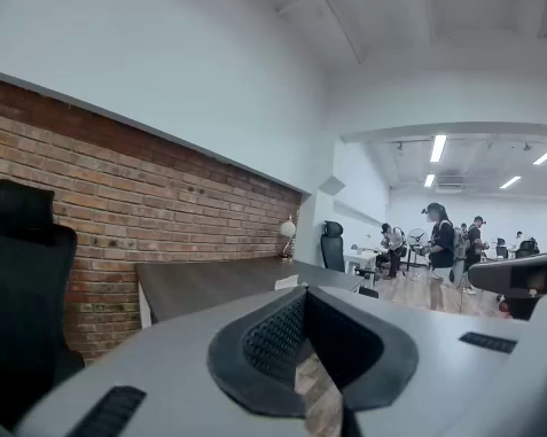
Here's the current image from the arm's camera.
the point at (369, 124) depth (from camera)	1.423 metres
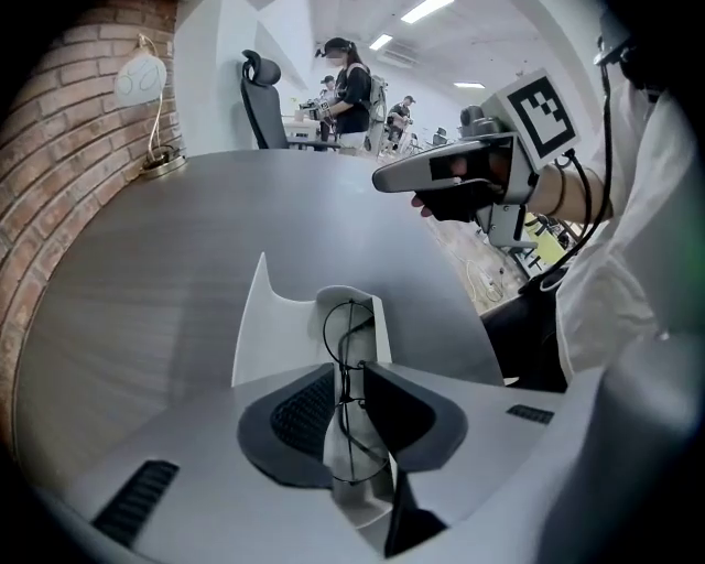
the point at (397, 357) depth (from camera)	0.139 metres
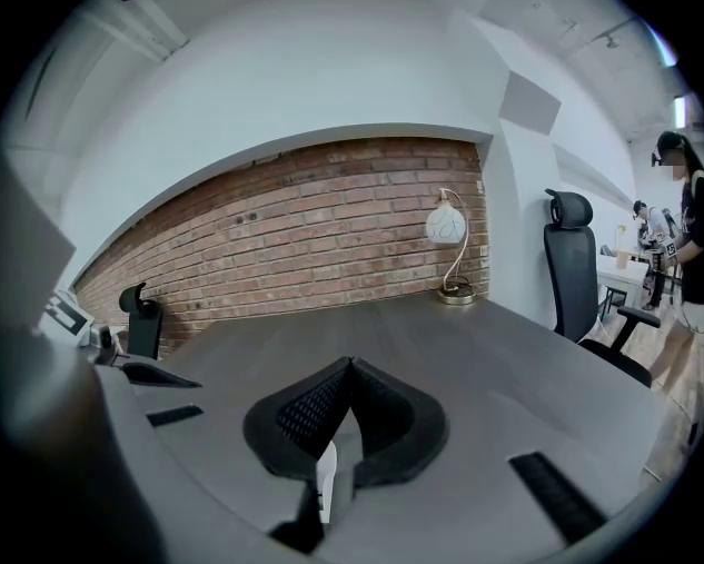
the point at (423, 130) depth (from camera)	0.472 metres
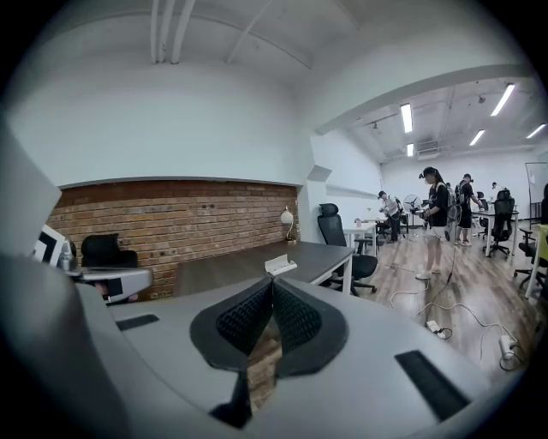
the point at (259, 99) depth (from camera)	1.226 metres
